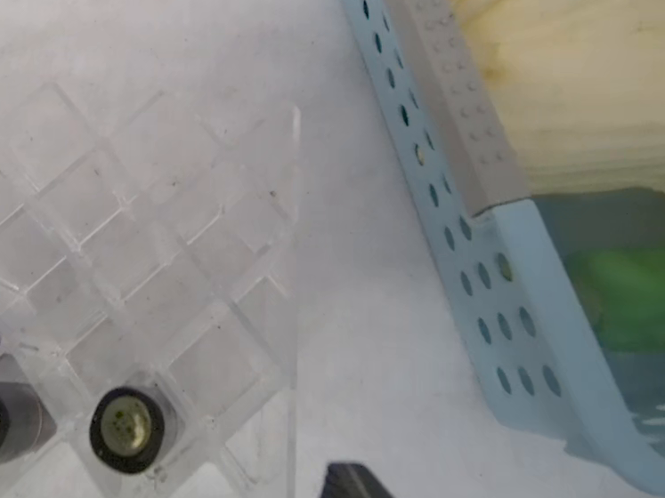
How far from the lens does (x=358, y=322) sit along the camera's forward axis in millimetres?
247

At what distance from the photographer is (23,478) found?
21.1 centimetres

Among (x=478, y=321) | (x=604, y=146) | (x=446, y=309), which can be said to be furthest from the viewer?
(x=446, y=309)

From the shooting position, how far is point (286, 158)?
255 millimetres

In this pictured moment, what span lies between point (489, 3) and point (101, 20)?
161 millimetres

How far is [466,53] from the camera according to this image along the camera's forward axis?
18.0 centimetres

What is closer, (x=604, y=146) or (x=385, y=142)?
(x=604, y=146)

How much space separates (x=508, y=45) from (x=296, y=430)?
139 millimetres

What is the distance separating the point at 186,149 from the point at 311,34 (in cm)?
7.6

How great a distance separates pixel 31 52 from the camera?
24.4 cm

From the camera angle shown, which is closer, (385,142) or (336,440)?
(336,440)

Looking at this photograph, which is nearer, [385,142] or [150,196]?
[150,196]

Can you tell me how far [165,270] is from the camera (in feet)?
0.771

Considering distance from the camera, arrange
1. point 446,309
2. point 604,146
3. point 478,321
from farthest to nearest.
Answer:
point 446,309, point 478,321, point 604,146

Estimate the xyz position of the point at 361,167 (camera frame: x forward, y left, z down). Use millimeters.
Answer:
(261, -10, -32)

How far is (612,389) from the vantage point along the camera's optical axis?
0.168 metres

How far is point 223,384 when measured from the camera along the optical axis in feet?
0.762

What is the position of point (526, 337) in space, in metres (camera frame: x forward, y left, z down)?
(0.204, -0.050, 0.022)

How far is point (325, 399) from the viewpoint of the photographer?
239 millimetres

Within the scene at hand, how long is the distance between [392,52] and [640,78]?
74 mm

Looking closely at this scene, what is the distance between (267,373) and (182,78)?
0.121 m

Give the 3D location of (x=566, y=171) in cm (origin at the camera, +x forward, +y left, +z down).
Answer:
(21.0, -6.5, -2.4)
